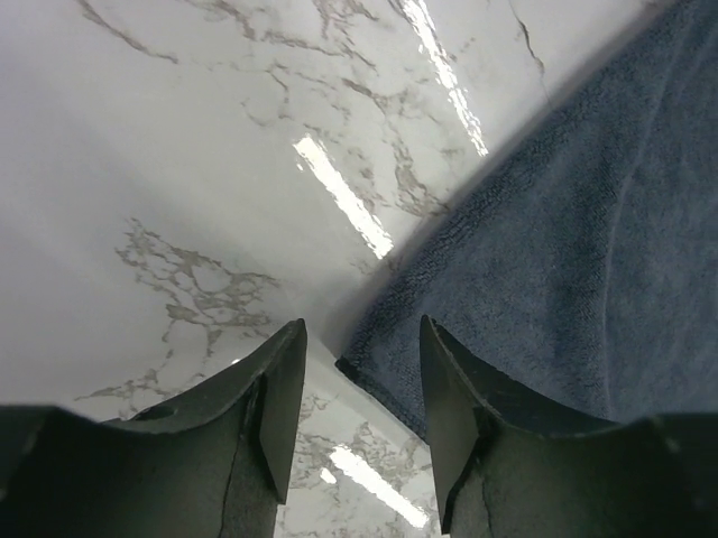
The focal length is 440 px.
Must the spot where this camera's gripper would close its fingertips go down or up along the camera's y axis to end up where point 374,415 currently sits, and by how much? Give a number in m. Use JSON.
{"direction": "down", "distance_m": 0.042}

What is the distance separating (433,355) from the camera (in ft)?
0.368

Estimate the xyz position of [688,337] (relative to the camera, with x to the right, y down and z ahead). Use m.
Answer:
(0.199, 0.041, 0.268)

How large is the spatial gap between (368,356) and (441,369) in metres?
0.068

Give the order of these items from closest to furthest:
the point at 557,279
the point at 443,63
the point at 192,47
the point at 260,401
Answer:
the point at 260,401 < the point at 192,47 < the point at 443,63 < the point at 557,279

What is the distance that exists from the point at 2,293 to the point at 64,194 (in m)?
0.031

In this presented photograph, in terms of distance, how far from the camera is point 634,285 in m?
0.226

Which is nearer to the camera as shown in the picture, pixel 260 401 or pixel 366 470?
pixel 260 401

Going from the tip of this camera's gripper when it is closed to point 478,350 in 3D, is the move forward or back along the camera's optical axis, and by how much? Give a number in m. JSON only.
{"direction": "forward", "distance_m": 0.042}

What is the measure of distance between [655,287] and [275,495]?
9.04 inches

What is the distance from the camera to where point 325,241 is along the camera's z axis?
152mm

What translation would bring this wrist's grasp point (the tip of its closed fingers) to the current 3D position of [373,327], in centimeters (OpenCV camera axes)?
(0.4, 0.3, 1.5)

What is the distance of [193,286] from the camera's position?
0.448ft

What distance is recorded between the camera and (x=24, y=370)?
0.122m

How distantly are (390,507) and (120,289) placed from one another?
6.03 inches

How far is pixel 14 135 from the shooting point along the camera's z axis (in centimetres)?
10.7

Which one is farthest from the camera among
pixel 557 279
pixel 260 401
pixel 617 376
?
pixel 617 376

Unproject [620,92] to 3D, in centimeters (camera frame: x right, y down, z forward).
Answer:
(10.7, -7.5, 18.2)

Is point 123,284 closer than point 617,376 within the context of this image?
Yes

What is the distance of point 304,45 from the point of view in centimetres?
13.2

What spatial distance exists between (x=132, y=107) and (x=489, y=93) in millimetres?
122

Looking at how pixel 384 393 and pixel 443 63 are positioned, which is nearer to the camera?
pixel 443 63

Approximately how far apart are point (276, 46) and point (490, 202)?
95 millimetres

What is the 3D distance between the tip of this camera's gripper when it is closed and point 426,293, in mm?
34

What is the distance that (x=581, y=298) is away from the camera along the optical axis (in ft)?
0.670

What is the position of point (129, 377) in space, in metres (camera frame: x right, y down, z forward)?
(-0.073, 0.033, 0.135)

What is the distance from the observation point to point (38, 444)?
1.27 inches
